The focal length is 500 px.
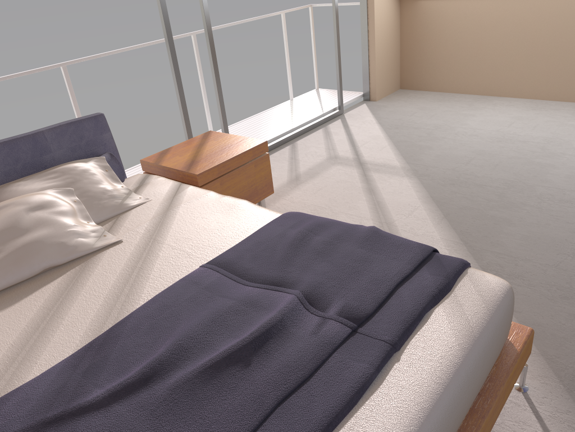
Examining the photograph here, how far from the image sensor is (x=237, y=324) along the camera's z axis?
1.61 metres

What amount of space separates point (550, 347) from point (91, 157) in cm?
255

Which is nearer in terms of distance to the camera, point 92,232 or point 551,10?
point 92,232

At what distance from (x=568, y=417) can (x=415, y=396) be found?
3.07 ft

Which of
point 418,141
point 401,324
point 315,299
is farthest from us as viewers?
point 418,141

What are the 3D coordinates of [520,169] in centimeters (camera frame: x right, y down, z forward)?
(179, -35, 381)

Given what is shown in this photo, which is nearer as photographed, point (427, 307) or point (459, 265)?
point (427, 307)

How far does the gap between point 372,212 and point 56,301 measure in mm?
2171

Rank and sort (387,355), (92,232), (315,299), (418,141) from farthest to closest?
(418,141) → (92,232) → (315,299) → (387,355)

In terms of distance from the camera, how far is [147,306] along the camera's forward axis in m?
1.78

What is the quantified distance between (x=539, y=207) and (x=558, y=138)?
1360 mm

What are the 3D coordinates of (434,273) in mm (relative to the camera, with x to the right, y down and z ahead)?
(524, 202, 1769)

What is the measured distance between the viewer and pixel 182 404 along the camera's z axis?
1.33m

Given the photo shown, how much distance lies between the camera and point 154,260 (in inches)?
81.8

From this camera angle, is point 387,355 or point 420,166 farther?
point 420,166

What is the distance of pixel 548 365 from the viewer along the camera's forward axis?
2.09 meters

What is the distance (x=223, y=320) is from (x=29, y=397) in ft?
1.95

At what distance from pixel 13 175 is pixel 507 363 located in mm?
2432

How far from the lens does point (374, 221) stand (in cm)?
334

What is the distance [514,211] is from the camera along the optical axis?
3.26 meters

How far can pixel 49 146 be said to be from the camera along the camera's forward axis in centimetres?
268

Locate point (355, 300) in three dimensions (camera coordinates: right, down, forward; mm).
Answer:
(226, 278, 1651)

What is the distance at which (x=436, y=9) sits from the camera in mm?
5561
